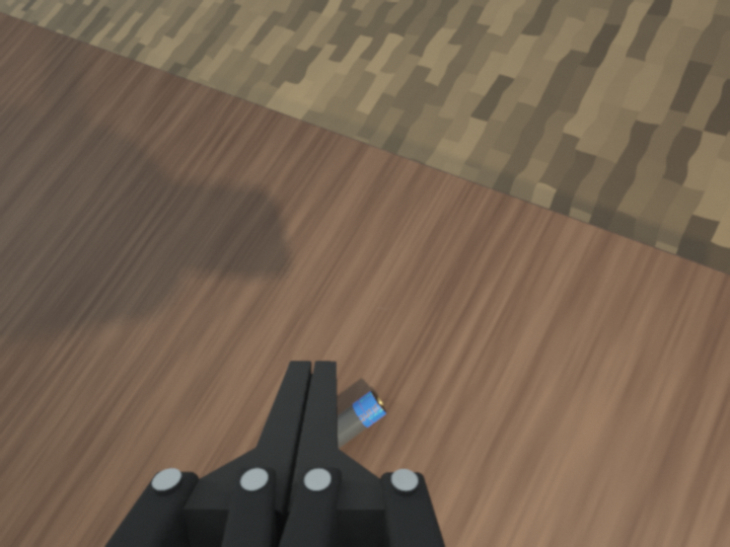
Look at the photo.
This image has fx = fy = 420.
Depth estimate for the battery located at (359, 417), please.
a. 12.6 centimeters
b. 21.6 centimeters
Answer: b
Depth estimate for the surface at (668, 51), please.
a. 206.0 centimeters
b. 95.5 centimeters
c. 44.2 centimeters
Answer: b
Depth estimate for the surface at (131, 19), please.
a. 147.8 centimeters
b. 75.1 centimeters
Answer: a
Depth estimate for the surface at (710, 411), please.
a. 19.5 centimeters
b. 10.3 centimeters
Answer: a
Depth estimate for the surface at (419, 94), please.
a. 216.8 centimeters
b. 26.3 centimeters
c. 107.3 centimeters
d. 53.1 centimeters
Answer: c
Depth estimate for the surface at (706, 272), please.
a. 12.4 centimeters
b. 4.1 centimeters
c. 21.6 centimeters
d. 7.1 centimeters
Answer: c
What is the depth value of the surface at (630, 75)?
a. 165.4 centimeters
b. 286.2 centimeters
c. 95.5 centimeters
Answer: c
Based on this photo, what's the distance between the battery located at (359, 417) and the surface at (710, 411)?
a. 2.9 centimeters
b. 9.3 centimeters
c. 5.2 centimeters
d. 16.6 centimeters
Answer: d
